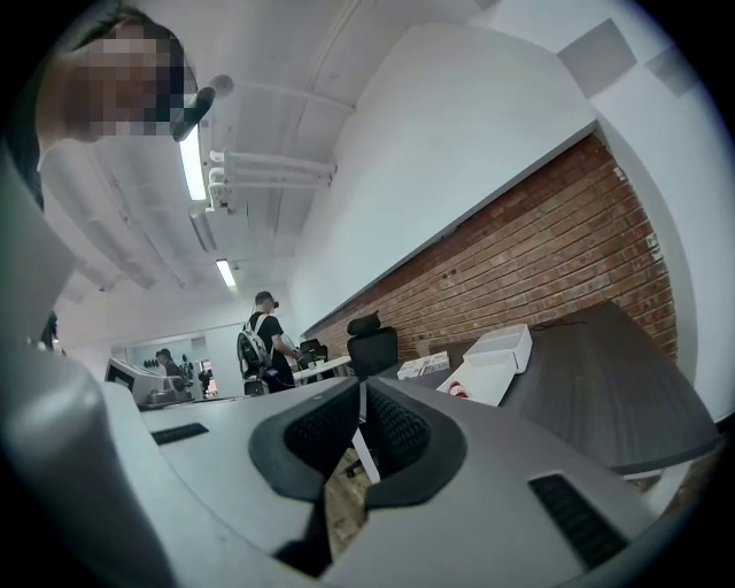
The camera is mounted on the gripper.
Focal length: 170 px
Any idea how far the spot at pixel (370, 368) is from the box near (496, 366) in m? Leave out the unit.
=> 1.07
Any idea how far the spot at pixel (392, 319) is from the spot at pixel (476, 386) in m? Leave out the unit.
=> 1.17
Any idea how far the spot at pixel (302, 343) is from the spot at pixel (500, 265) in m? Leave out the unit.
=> 2.84
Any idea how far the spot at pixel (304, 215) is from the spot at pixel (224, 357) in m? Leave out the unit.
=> 3.92
